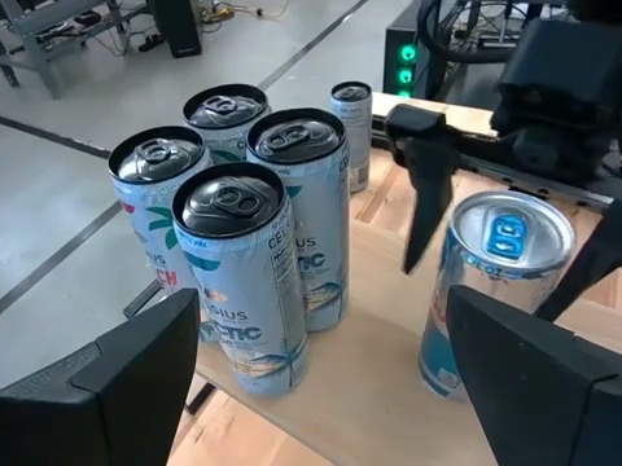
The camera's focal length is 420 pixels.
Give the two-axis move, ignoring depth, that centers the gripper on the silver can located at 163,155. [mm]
75 left, 19 up
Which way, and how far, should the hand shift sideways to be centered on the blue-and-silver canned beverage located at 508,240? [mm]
92 right
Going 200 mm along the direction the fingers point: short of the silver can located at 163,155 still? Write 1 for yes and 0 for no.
0
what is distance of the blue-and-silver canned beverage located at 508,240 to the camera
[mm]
189
